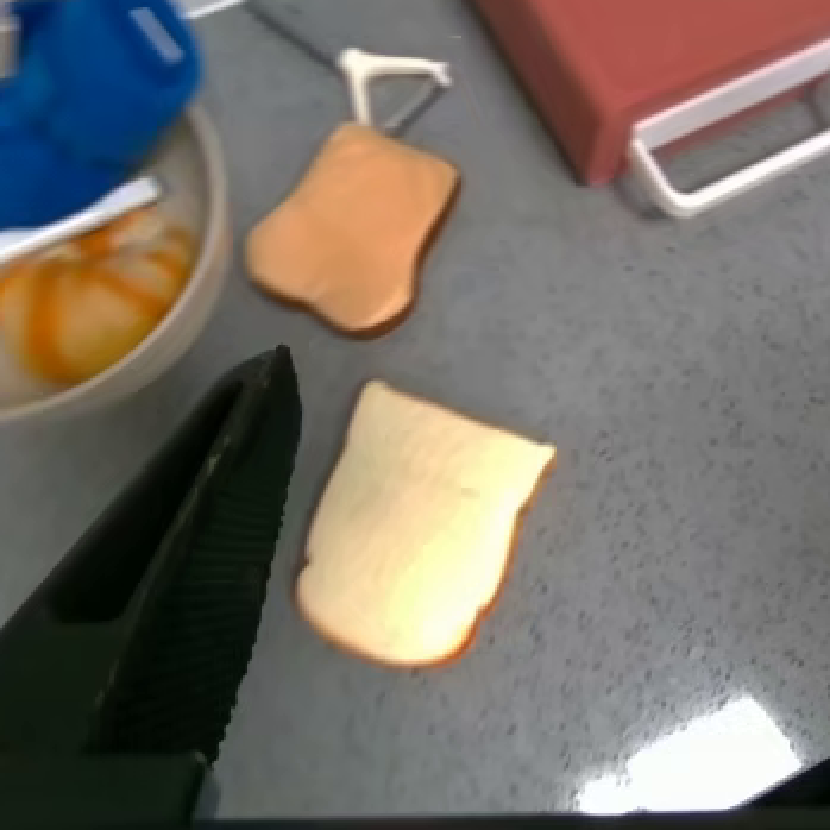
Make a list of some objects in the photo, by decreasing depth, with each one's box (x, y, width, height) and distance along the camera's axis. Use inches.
- brown toast slice: [247, 124, 214, 211]; 16.7 in
- white bread slice: [297, 381, 260, 285]; 15.4 in

